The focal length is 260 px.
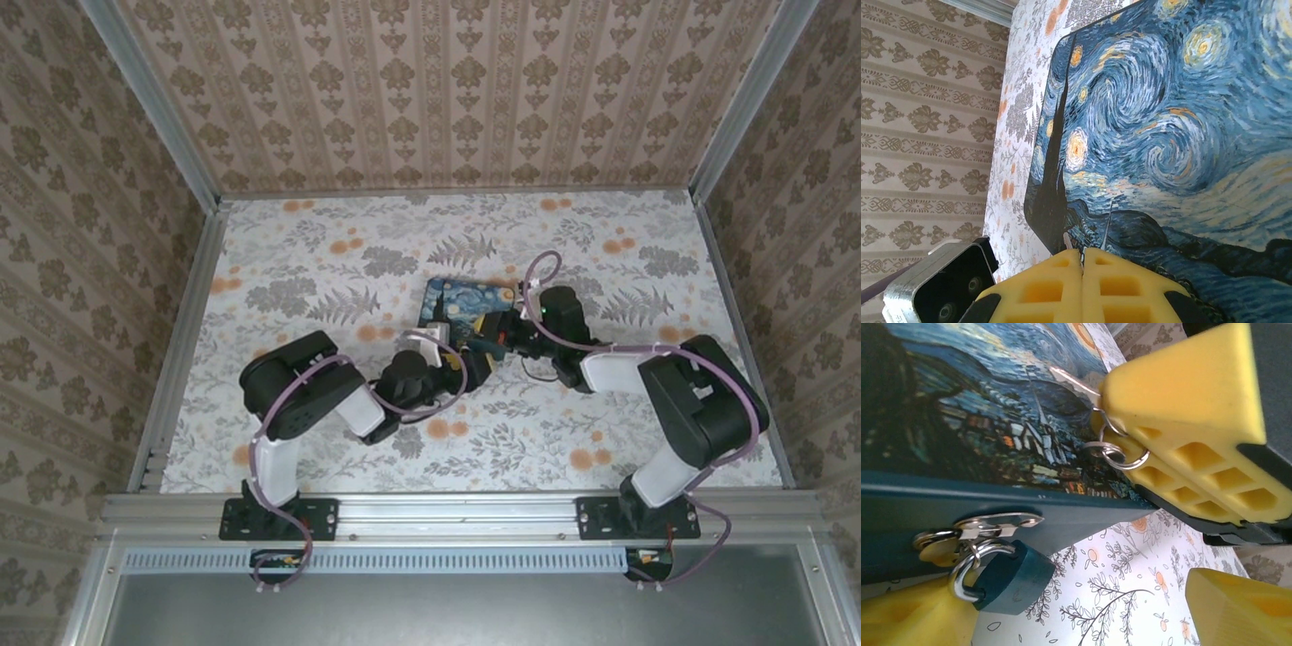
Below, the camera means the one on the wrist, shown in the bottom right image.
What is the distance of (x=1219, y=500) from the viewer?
0.082 meters

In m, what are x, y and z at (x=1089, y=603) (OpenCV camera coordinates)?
(0.007, 0.073, 0.160)

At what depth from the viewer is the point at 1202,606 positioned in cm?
7.9

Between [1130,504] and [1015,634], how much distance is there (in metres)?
0.081

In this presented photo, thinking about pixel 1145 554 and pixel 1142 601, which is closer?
pixel 1142 601

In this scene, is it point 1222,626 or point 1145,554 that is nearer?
point 1222,626

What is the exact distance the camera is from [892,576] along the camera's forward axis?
0.284 ft

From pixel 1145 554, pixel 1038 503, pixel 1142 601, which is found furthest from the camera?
pixel 1145 554

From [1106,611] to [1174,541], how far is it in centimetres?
17.2

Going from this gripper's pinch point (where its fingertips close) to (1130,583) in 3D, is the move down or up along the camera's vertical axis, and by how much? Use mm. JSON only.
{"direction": "down", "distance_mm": 42}

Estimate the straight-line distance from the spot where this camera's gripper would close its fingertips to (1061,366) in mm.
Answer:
81

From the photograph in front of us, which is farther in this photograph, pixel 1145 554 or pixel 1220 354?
pixel 1145 554

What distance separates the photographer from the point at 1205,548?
386 millimetres

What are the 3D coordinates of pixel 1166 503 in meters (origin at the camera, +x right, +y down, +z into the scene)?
(0.032, 0.007, 0.097)

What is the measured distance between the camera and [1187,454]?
0.074 meters

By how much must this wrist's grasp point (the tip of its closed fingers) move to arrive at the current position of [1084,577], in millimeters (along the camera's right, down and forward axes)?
(2, 25, 74)

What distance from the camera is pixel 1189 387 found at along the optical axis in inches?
2.46

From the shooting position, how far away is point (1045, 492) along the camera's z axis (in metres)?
0.063

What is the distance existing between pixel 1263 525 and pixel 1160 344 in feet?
2.150

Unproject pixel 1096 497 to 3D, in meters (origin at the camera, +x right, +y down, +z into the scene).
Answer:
(0.005, 0.004, 0.078)

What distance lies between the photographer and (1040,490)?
0.062 metres

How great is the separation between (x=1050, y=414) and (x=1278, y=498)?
0.067 m

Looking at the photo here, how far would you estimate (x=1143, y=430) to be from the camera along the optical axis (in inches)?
2.76

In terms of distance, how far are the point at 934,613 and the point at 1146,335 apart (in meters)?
0.731

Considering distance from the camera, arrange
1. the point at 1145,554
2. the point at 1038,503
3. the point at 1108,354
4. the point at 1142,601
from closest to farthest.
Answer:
the point at 1038,503 → the point at 1142,601 → the point at 1145,554 → the point at 1108,354

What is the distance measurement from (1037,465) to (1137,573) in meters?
0.180

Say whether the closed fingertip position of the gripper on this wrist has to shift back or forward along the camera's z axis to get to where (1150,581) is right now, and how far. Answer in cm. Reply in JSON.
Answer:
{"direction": "forward", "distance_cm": 13.2}
